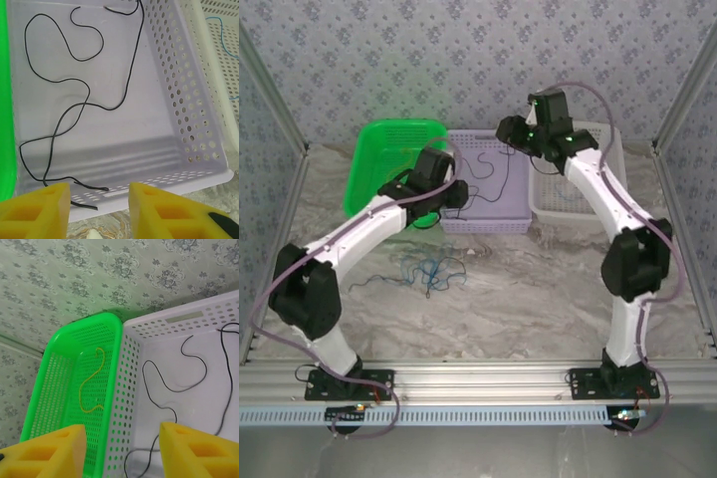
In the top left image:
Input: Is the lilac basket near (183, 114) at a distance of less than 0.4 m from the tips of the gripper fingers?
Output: yes
